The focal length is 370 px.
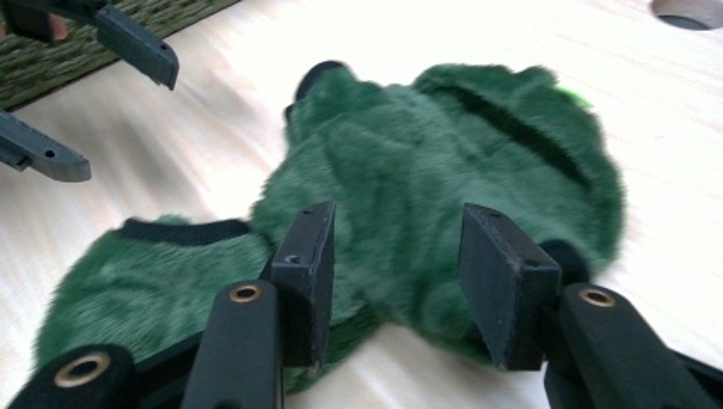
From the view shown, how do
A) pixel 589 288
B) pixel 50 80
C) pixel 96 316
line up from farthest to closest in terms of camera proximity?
pixel 50 80, pixel 96 316, pixel 589 288

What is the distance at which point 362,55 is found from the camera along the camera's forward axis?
271 millimetres

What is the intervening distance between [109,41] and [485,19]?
0.247m

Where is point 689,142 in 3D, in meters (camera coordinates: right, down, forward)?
(0.178, -0.034, 0.199)

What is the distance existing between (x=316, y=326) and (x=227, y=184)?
0.544 ft

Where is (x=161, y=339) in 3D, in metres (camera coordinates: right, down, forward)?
(-0.073, 0.049, 0.134)

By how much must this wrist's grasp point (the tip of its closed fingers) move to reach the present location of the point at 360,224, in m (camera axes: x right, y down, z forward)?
(-0.009, 0.002, 0.047)

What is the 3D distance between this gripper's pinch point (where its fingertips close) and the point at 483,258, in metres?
0.036

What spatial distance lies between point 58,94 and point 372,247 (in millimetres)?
298

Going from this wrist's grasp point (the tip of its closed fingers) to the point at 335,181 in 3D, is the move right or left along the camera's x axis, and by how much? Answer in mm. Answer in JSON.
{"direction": "left", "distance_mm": 21}

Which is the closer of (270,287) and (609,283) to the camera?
(270,287)

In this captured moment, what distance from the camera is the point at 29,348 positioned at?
0.581 feet

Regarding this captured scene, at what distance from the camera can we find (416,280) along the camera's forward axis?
133mm

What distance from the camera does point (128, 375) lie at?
0.053 meters

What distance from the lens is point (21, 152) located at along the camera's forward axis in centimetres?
14.5

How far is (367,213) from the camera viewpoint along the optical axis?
0.524 ft

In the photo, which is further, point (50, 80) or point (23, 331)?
point (50, 80)

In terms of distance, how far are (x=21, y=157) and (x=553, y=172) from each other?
23.1 cm

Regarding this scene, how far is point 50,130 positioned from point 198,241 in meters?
0.193

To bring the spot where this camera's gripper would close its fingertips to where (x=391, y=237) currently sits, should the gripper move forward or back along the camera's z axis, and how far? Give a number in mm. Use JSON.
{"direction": "forward", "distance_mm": 39}

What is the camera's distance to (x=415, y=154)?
0.511 feet

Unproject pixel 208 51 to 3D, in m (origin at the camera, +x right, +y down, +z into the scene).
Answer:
(-0.123, -0.123, 0.298)

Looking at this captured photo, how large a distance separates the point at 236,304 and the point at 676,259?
0.192 metres

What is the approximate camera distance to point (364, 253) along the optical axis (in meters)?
0.153

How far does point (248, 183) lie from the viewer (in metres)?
0.217

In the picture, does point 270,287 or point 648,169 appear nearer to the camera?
point 270,287

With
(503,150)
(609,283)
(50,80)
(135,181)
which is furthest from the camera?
(50,80)
